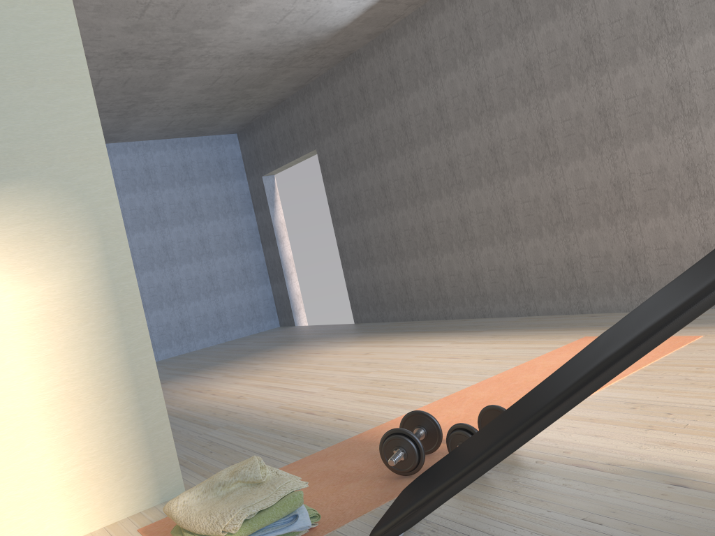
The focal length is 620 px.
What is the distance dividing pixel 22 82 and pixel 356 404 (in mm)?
2205

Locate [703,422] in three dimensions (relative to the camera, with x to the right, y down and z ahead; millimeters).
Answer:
(1190, 532, 2129)

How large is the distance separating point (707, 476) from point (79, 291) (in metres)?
2.23

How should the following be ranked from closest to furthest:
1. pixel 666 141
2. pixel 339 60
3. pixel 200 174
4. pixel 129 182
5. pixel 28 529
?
pixel 28 529, pixel 666 141, pixel 339 60, pixel 129 182, pixel 200 174

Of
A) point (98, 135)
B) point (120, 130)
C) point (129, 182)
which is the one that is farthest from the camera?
point (129, 182)

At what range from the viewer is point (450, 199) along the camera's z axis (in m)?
5.51

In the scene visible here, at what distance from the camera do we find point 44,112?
94.8 inches

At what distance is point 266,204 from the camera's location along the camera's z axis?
8.34m

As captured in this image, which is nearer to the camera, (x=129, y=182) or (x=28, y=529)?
(x=28, y=529)

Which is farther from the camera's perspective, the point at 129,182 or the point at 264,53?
the point at 129,182

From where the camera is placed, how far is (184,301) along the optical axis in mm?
7989

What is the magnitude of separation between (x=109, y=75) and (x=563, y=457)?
16.1ft

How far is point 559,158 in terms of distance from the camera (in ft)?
14.8

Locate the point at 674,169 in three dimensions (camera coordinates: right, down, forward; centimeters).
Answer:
(198, -62, 388)

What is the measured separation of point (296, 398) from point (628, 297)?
238cm

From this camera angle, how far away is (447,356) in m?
4.17

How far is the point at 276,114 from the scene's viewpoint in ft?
25.1

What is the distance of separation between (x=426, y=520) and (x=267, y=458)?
3.73 ft

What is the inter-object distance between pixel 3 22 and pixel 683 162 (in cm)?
368

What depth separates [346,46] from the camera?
597 centimetres

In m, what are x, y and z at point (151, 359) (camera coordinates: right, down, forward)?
(-0.84, 0.37, 2.54)

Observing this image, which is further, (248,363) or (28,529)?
(248,363)

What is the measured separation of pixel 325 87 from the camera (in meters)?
6.72
